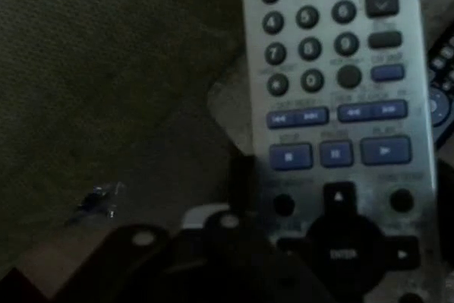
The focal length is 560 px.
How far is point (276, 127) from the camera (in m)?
0.17
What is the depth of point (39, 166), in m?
0.32
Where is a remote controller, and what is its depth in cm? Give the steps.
Location: (335, 39)
Edge pixels: (249, 82), (425, 70)
Apparent size = sqrt((425 - 249)^2 + (82 - 70)^2) = 176 px
True size: about 5.1 cm
Distance = focal length * true size / apparent size = 560 * 5.1 / 176 = 16.2 cm
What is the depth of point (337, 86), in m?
0.16
